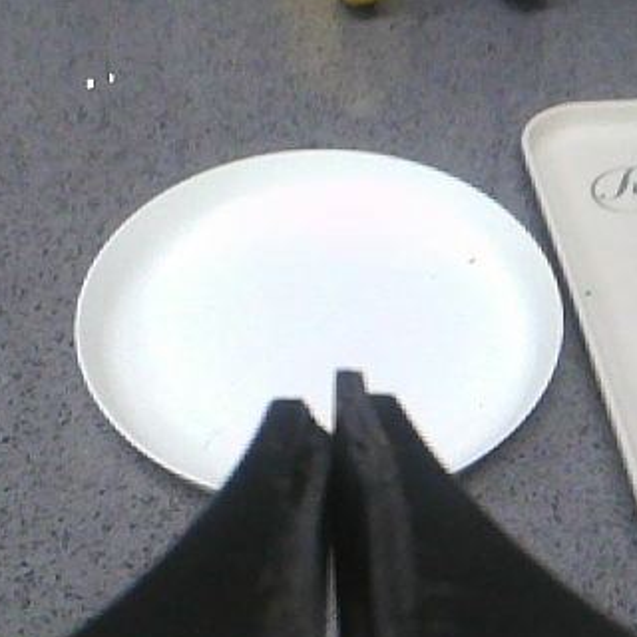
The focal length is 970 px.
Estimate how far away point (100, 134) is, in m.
0.495
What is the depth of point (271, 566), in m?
0.080
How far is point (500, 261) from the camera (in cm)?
40.3
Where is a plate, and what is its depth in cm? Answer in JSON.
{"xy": [279, 271], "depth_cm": 41.5}
